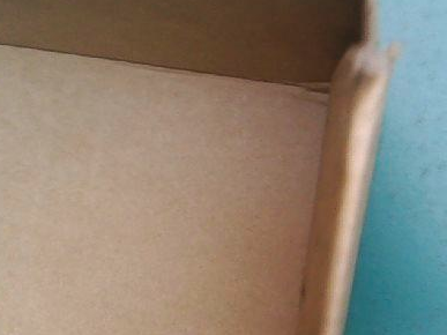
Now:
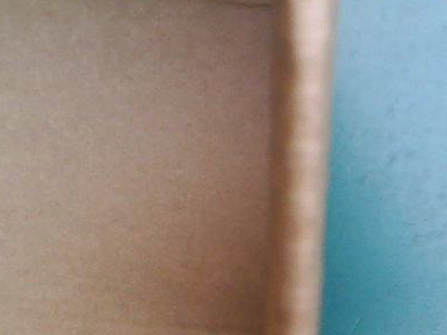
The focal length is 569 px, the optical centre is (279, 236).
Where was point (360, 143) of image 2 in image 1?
[389, 158]
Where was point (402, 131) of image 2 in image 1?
[434, 142]
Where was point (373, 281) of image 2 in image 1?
[413, 306]
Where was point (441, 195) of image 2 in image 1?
out of view
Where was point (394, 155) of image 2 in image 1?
[427, 168]
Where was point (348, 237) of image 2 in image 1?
[382, 259]
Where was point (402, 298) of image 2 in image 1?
[446, 324]
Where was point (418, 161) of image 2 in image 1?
out of view
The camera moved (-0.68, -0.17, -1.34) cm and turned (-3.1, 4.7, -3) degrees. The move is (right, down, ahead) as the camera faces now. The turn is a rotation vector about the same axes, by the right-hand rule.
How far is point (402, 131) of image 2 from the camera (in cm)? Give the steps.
In image 1: (434, 142)
Lens distortion: small
Corrected for the turn = (434, 142) rotated by (3.1, -4.7, 3) degrees = (392, 119)
Disparity in y = 119 - 131 = -12 px
Pixels from centre = 119 - 236 = -117 px
Depth = (focal length * move down - pixels from centre * move ahead) / disparity = (569 * (-0.17) - (-117) * (-1.34)) / (-12) = (-96.73 - 156.78) / (-12) = -253.51 / (-12) = 21.1 cm
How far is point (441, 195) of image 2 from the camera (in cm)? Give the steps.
In image 1: out of view, so can't triangulate
Depth ≈ 21.2 cm
